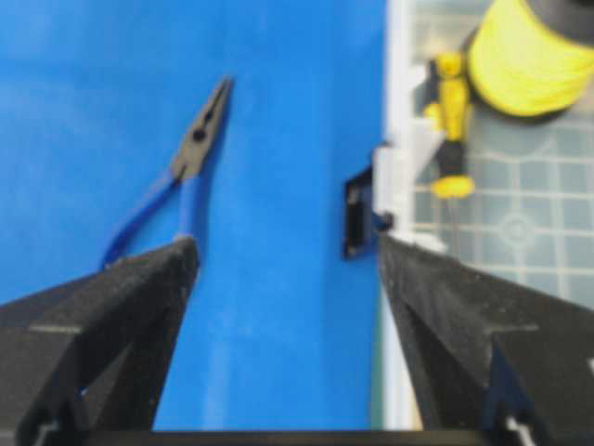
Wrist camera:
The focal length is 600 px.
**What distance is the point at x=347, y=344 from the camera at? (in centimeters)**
Around 34.0 cm.

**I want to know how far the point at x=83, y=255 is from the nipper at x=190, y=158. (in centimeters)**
About 8.6 cm, straight-line.

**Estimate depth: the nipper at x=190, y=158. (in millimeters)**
The depth is 368 mm.

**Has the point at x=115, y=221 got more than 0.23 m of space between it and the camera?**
Yes

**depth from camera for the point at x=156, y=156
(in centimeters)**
37.6 cm, roughly.

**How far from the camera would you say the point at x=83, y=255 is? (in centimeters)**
The camera is 35.9 cm from the point at x=83, y=255.

